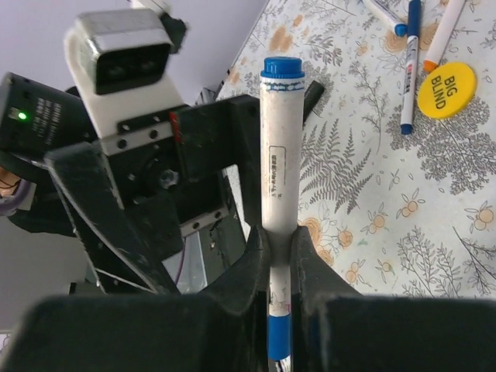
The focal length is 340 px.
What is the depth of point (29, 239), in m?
2.159
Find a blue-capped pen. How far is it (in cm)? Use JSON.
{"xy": [409, 124], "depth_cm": 30.5}
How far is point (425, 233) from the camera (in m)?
0.276
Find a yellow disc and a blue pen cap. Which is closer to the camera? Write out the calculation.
Yellow disc: at (448, 88), depth ≈ 28.4 cm
Blue pen cap: at (281, 66), depth ≈ 10.8 cm
Comparison: 10.8 < 28.4
Closer: blue pen cap
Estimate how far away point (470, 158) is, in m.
0.260
